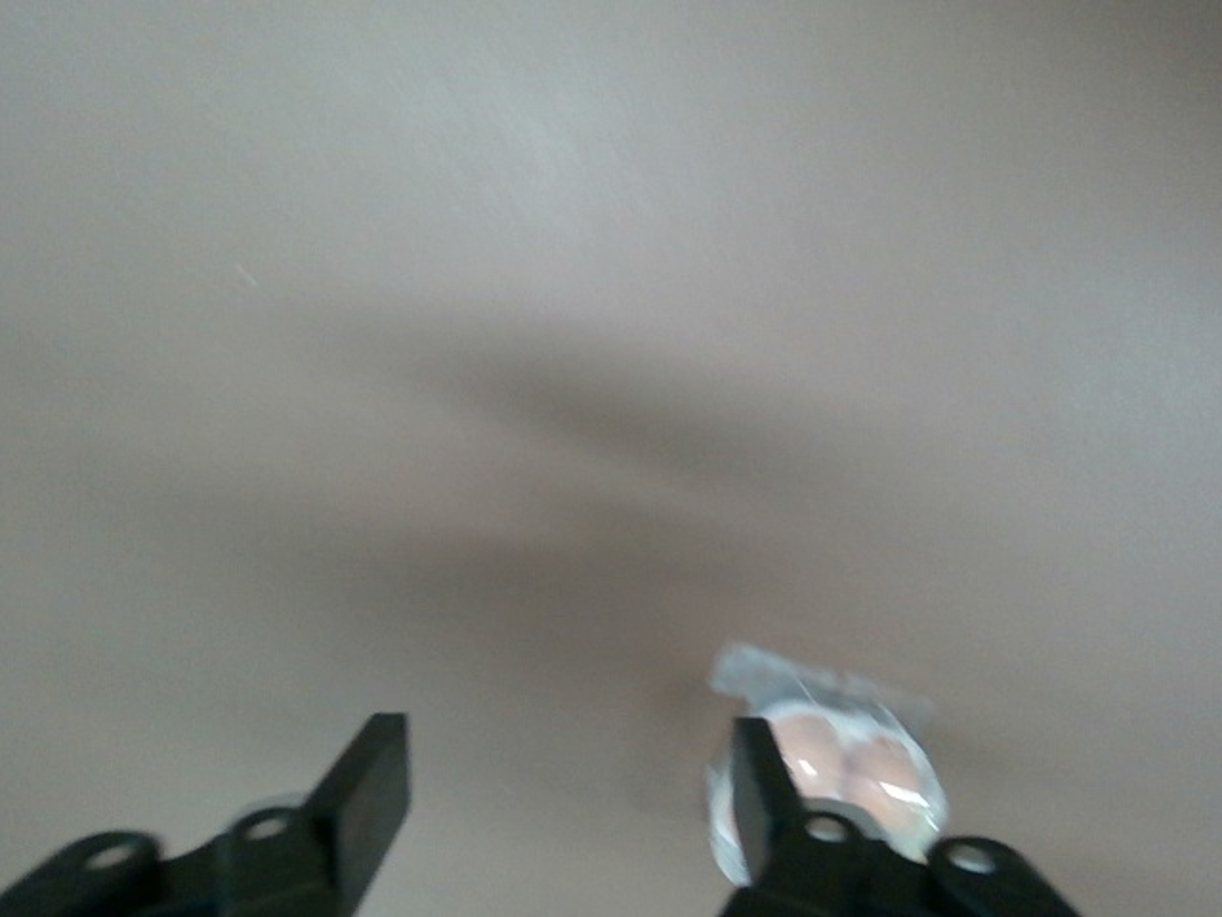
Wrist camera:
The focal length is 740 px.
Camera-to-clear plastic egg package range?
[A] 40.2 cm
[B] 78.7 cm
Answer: [A]
